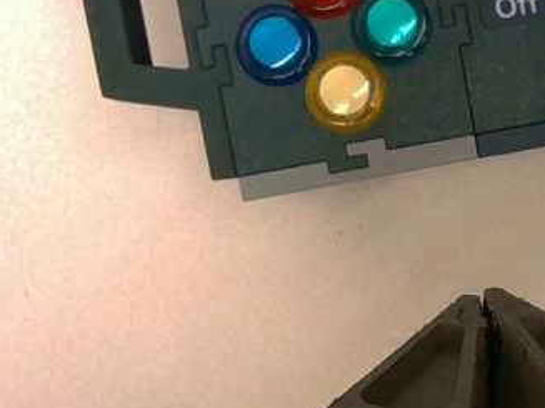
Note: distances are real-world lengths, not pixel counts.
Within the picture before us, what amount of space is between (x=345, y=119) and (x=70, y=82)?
0.174m

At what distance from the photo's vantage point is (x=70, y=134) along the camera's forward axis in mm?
405

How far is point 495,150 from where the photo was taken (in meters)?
0.290

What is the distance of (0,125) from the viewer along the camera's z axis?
410 mm

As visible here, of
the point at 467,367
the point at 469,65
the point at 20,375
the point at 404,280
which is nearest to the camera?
the point at 467,367

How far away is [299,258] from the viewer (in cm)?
39.2

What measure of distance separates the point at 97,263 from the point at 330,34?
18.7 centimetres

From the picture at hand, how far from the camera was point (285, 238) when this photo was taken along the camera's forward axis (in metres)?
0.392

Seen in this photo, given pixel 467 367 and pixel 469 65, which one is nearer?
pixel 467 367

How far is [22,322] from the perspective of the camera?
1.360ft

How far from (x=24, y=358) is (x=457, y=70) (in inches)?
10.80

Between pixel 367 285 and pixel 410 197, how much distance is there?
0.174 ft

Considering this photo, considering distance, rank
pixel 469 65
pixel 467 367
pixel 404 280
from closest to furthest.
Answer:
1. pixel 467 367
2. pixel 469 65
3. pixel 404 280

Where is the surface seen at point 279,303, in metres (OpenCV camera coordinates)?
(0.005, 0.053, 0.395)

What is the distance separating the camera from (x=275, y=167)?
30.3 cm

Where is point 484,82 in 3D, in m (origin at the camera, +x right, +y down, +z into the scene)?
(0.087, -0.051, 0.288)

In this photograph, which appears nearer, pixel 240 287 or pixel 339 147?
pixel 339 147

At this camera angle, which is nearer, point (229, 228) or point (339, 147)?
point (339, 147)

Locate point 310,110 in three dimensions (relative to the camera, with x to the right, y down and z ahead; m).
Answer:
(0.016, -0.038, 0.295)

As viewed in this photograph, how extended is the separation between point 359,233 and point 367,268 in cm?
1.9

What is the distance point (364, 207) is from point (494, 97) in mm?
115

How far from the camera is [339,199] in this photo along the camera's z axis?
38.7 centimetres

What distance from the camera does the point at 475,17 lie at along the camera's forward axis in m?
0.287
